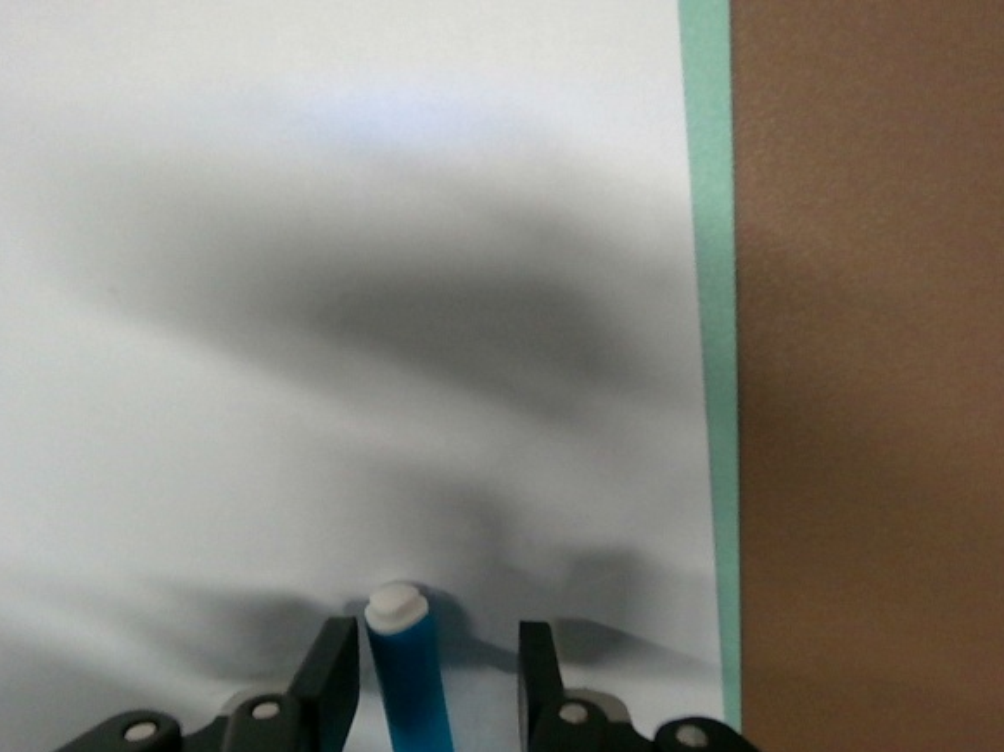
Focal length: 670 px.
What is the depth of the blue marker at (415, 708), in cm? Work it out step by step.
Actual span ≈ 1.4 cm
Edges: (385, 715), (444, 703)
Span in the image = √((444 - 385)² + (715 - 703)²) = 60 px
Distance from the camera = focal length · actual span / span in the image = 670 · 1.4 / 60 = 15.6 cm
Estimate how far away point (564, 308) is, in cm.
14.5
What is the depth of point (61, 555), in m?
0.165
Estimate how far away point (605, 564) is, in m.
0.162
